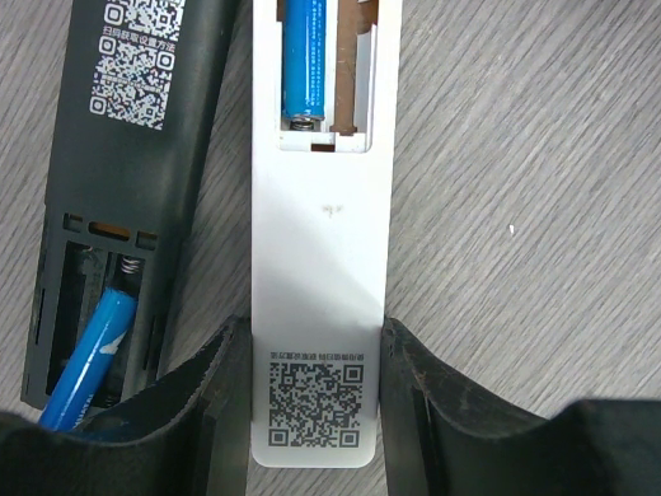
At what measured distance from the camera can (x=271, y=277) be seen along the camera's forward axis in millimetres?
127

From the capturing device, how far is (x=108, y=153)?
127mm

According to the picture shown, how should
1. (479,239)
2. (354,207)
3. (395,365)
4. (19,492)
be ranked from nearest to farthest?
(19,492), (395,365), (354,207), (479,239)

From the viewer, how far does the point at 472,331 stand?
0.155m

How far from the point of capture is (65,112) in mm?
126

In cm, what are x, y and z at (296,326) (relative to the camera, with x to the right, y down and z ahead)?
(-0.9, 2.0, 12.9)

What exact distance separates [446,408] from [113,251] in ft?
0.320

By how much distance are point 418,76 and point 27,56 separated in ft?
0.353

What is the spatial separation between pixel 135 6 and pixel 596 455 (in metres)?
0.131

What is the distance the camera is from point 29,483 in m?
0.036

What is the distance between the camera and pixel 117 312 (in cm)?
13.4

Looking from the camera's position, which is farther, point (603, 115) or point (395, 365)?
point (603, 115)

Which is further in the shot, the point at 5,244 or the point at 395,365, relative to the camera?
the point at 5,244

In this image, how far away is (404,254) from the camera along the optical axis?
0.492ft

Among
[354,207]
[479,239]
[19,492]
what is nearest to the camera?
[19,492]

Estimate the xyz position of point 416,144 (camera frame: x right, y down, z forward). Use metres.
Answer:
(0.025, -0.030, 0.145)

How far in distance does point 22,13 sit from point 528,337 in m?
0.172

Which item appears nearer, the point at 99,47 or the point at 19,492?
the point at 19,492

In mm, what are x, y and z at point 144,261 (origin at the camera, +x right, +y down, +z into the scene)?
(-51, 4, 135)

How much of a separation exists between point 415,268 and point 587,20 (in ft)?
0.277

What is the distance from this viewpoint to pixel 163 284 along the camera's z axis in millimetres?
138

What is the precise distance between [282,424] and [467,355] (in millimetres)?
62

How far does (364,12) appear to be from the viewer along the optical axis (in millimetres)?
124
